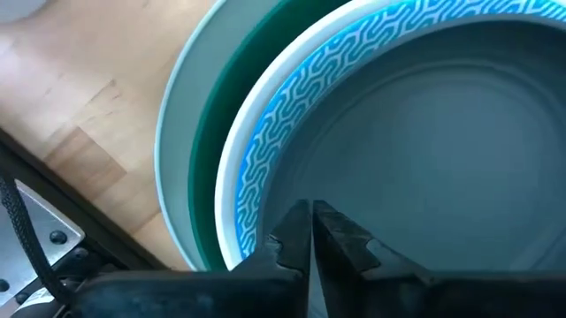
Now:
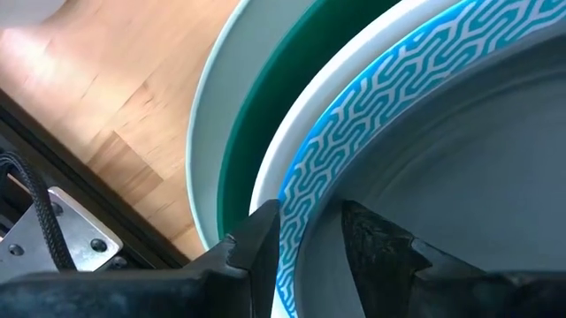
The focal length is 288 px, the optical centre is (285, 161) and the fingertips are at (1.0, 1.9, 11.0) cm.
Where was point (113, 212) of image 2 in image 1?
[73, 206]
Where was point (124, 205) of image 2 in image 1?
[83, 200]
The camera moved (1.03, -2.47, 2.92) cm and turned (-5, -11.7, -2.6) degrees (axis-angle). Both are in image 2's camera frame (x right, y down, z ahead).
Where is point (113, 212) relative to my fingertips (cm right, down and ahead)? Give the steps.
Match in image 1: (73, 206)
Lens distortion: small
Corrected for the turn = (73, 206) rotated by (5, 11.7, 2.6) degrees = (153, 170)
Parallax in y = 170 - 212 = -42 px
Pixels from centre = 170 - 161 = 9 px
Depth = (focal length × move down - pixels from centre × move ahead) / parallax = (288 × (-2.47) - 9 × 2.92) / (-42) = (-711.36 - 26.28) / (-42) = -737.64 / (-42) = 17.6 cm
Right of the camera = (x - centre x) × depth / focal length = (113 - 285) × 17.6 / 288 = -10.5 cm
Down from the camera = (y - centre y) × depth / focal length = (212 - 161) × 17.6 / 288 = 3.1 cm
Offset = (right, down, depth) - fingertips = (-10.5, 3.1, 17.6) - (1.0, 1.9, 11.0) = (-11.5, 1.2, 6.6) cm
Is that point where the fingertips would close? no
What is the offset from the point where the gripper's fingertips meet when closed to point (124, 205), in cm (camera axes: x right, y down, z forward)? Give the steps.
Match in image 1: (83, 200)
Lens distortion: small
Corrected for the turn = (83, 200) rotated by (5, 11.7, 2.6) degrees = (161, 165)
Parallax in y = 165 - 205 = -40 px
Pixels from centre = 165 - 161 = 4 px
Depth = (focal length × move down - pixels from centre × move ahead) / parallax = (288 × (-2.47) - 4 × 2.92) / (-40) = (-711.36 - 11.68) / (-40) = -723.04 / (-40) = 18.1 cm
Right of the camera ≈ -10.3 cm
Down from the camera ≈ 2.8 cm
Offset = (right, down, depth) - fingertips = (-10.3, 2.8, 18.1) - (1.0, 1.9, 11.0) = (-11.3, 0.9, 7.1) cm
Is that point where the fingertips would close? no
